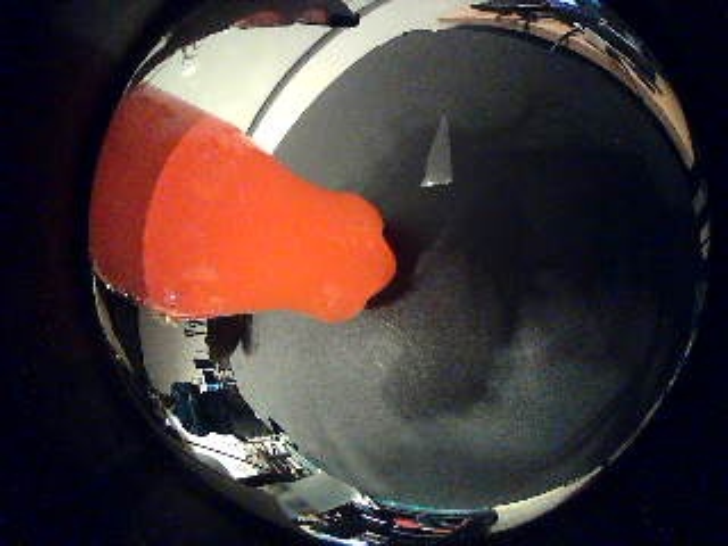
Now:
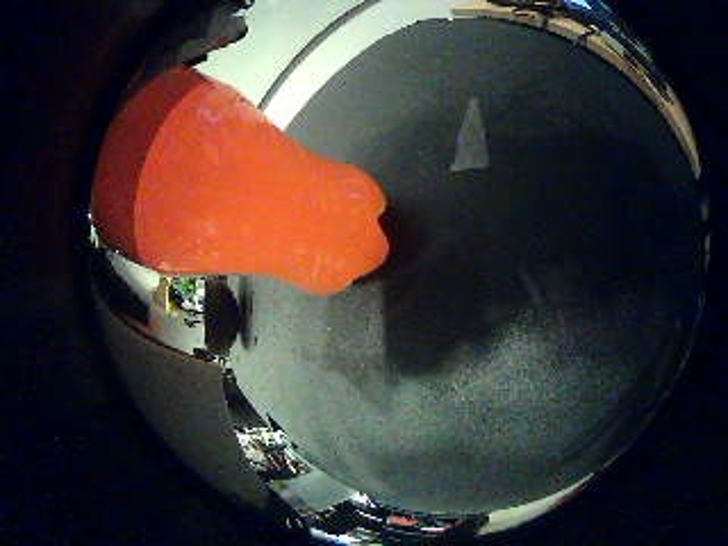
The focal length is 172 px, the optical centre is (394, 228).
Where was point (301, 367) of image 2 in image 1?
[304, 377]
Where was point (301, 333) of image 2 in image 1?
[303, 344]
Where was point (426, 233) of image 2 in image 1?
[422, 245]
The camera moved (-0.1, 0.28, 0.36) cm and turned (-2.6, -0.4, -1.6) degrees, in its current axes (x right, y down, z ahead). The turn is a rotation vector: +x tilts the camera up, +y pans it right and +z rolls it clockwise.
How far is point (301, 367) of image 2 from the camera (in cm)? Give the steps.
Same point in image 1: (304, 377)
Lens distortion: too large to triangulate
Depth: about 11.5 cm
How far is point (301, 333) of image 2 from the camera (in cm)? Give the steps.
Same point in image 1: (303, 344)
Lens distortion: too large to triangulate
Depth: about 12.6 cm
